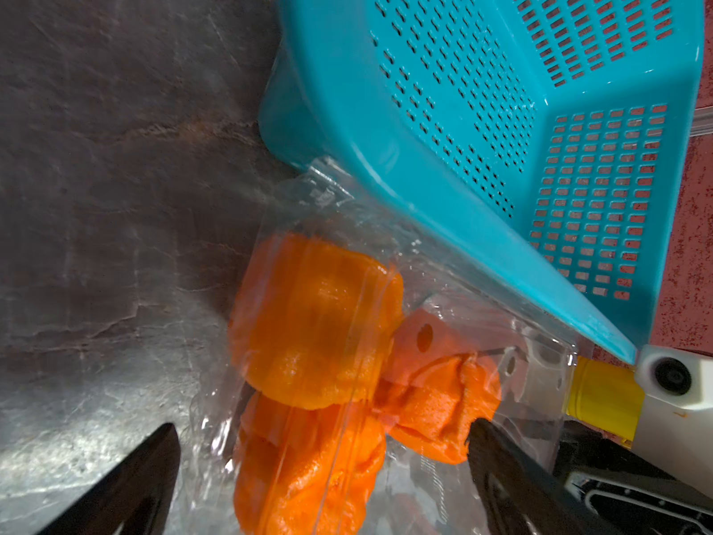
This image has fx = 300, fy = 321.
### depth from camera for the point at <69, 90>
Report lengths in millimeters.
93 mm.

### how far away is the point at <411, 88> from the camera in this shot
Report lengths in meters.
0.201 m.

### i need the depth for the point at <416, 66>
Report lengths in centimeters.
20.2 cm.

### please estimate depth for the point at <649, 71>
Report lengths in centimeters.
29.3 cm.

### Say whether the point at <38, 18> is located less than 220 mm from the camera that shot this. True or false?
True.

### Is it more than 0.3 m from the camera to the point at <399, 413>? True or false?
False.

